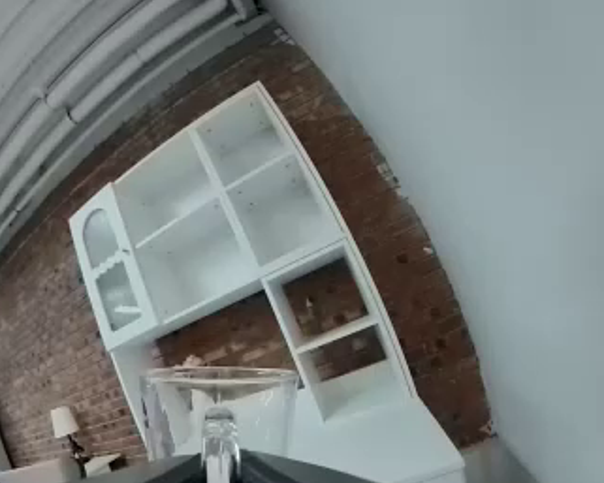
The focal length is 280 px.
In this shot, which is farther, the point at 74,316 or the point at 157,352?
the point at 74,316

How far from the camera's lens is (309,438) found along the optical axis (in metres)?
0.709

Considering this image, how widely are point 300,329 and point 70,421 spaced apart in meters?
1.528

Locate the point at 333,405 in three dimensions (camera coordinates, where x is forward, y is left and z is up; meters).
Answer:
(0.896, -0.136, -0.553)

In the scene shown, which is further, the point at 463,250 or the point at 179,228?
the point at 179,228

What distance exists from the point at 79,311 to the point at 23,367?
0.893 metres

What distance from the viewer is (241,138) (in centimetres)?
124.5

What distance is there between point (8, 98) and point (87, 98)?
680mm

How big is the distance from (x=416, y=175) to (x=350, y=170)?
301 mm

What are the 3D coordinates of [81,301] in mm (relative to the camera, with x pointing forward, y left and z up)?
(1342, 1304, -308)

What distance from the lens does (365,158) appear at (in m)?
1.267

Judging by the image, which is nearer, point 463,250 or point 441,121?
point 441,121

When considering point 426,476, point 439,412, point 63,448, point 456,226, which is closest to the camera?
point 426,476

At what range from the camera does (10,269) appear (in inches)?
60.05

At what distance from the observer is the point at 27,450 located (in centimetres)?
117.7

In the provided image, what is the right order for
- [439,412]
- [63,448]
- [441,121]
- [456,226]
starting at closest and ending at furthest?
1. [441,121]
2. [456,226]
3. [439,412]
4. [63,448]

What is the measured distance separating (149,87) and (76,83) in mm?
454

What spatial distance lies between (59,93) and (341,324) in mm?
1753

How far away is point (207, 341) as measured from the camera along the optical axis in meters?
1.190

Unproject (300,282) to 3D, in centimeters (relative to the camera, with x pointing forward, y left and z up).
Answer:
(118.9, 0.5, -16.9)

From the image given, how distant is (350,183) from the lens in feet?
4.103

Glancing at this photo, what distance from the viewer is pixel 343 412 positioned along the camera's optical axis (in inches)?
32.13

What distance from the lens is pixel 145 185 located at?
3.809 ft
